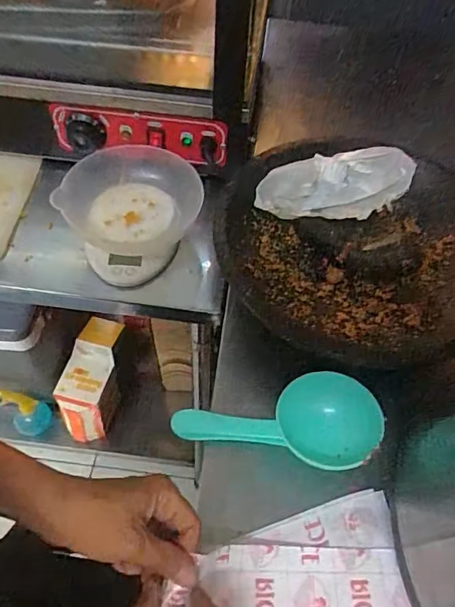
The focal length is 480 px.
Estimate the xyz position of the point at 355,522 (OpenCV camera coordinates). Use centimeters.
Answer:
(11.8, 20.3, 44.4)

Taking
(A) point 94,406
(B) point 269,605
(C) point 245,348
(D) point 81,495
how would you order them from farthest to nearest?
(A) point 94,406 → (C) point 245,348 → (B) point 269,605 → (D) point 81,495

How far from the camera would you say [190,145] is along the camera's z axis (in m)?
0.636

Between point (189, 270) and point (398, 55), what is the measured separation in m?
0.763

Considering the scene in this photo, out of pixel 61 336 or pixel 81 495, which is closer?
pixel 81 495

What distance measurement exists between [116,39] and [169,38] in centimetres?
6.6

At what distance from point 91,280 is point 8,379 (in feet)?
2.141

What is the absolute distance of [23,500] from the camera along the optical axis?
0.345 metres

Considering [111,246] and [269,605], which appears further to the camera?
[111,246]

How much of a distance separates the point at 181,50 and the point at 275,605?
2.042 feet

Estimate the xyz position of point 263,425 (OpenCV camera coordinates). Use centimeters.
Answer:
(3.5, 12.1, 47.6)

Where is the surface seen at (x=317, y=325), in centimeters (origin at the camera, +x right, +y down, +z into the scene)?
(9.5, 2.3, 50.9)

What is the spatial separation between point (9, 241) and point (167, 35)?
32.8 centimetres

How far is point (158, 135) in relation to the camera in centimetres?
62.8

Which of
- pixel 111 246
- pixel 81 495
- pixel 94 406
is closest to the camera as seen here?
pixel 81 495

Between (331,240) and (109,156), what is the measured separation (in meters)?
0.300

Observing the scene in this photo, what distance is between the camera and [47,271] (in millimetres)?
597

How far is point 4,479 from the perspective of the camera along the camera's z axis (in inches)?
13.49

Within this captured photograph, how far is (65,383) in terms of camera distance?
1.123 m

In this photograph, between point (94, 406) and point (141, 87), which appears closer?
point (141, 87)

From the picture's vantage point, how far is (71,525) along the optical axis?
1.142ft

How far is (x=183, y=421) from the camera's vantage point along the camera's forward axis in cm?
47.7

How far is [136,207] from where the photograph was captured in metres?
0.613
